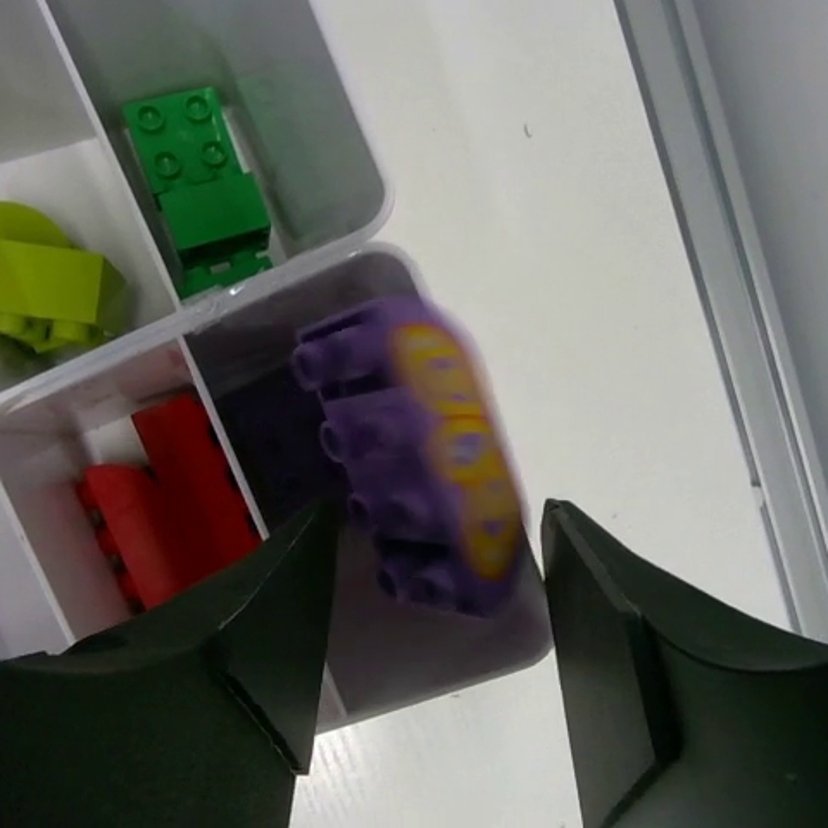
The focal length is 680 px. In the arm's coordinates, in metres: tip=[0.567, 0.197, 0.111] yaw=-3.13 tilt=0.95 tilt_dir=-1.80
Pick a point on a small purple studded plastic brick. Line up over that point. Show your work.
Small purple studded plastic brick: at (409, 432)
Going straight down, the gripper lands at: (437, 520)
Gap right in the picture ≈ -0.013 m
Gap up in the picture ≈ 0.018 m
Picture right, in the arm's axes = (cos(yaw), sin(yaw)) = (cos(-3.13), sin(-3.13)) = (-1.000, -0.012)
Picture up, in the arm's axes = (-sin(yaw), cos(yaw)) = (0.012, -1.000)
Move = gap right * picture right + gap up * picture up = -0.013 * (-1.000, -0.012) + 0.018 * (0.012, -1.000) = (0.013, -0.018) m
New position = tip + move = (0.567, 0.197) + (0.013, -0.018) = (0.580, 0.179) m
Length of the move = sqrt(0.013^2 + (-0.018)^2) = 0.022 m
Lined up already (within 0.02 m)? 0.022 >= 0.02, so no
